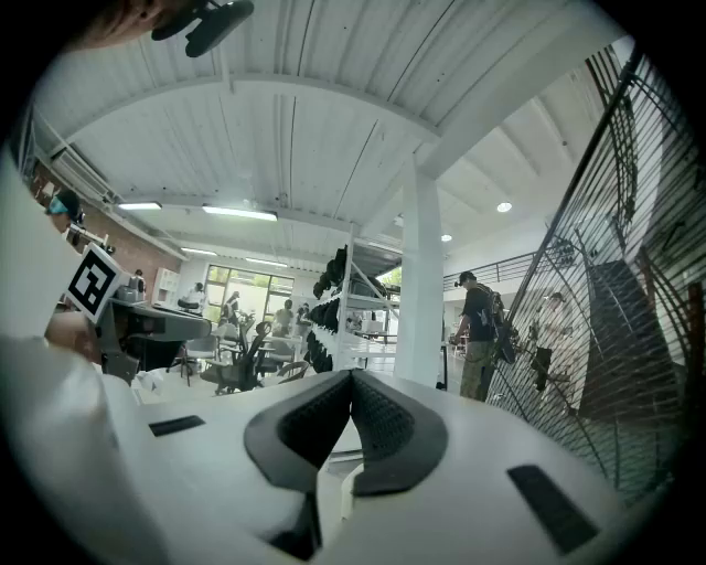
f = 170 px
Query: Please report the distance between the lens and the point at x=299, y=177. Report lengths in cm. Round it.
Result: About 172 centimetres
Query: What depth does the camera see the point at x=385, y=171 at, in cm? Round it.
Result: About 158 centimetres
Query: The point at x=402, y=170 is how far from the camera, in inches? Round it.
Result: About 58 inches
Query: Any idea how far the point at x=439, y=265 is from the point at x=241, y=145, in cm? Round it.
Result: About 222 centimetres
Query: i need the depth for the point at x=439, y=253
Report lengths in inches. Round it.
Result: About 46 inches
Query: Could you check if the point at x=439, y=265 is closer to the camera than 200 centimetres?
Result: Yes
